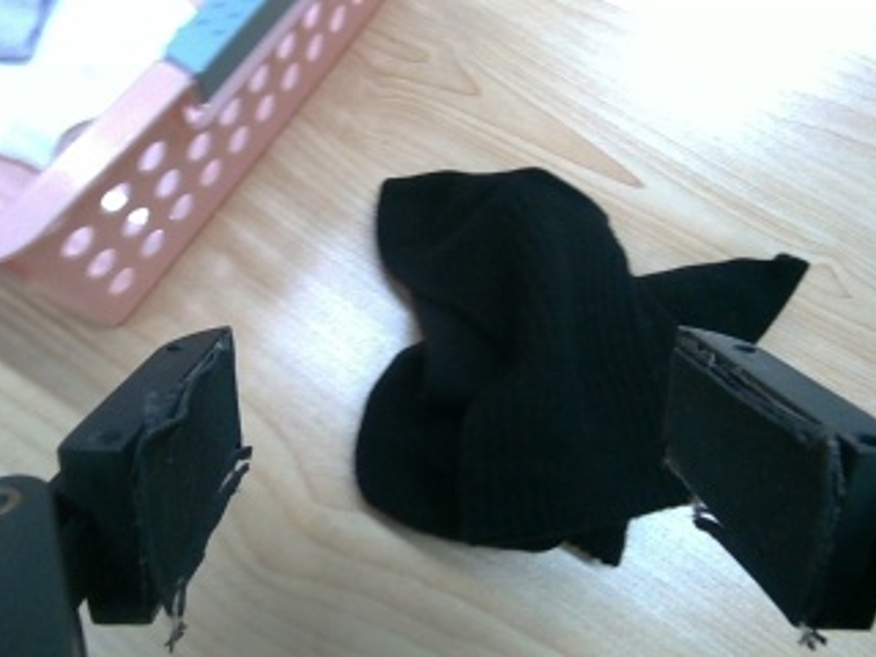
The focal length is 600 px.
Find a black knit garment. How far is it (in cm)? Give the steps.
Location: (510, 450)
Opposite edges: (484, 543), (600, 209)
Apparent size = √((600 - 484)² + (543 - 209)²) = 354 px
Physical size ≈ 11.4 cm
Depth = focal length · physical size / apparent size = 600 · 11.4 / 354 = 19.3 cm
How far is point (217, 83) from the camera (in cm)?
14.5
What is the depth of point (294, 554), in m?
0.186
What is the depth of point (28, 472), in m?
0.190
